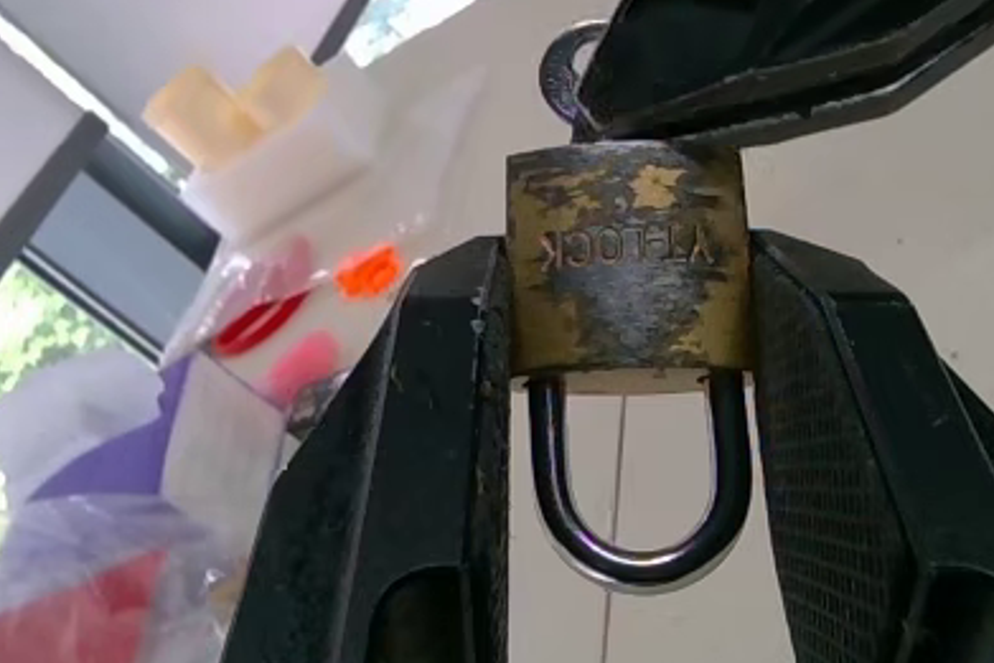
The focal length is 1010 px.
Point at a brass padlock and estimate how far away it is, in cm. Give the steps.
Pixel: (629, 260)
Endpoints: (512, 261), (748, 252)
Span in the image = √((748 − 512)² + (261 − 252)²) = 236 px
Actual span ≈ 2.2 cm
Distance from the camera = focal length × actual span ÷ span in the image = 1010 × 2.2 ÷ 236 = 9.4 cm
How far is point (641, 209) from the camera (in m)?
0.095
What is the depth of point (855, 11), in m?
0.082
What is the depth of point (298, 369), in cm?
47.6
